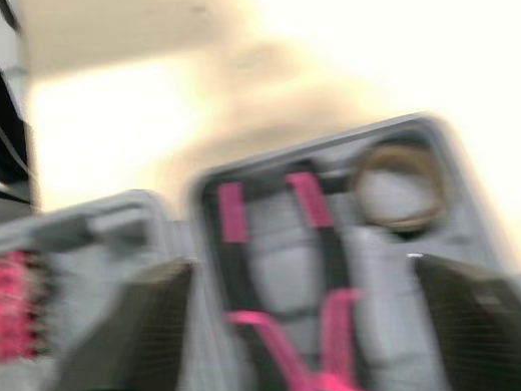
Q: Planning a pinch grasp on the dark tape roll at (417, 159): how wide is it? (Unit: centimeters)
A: 4.2 centimeters
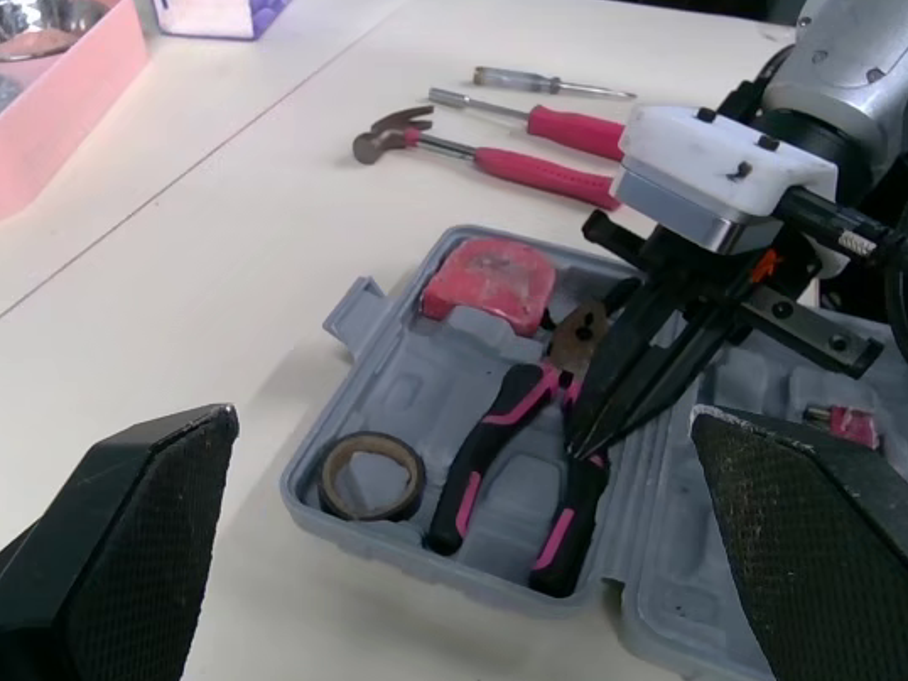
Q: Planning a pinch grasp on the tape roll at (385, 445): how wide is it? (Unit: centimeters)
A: 4.1 centimeters
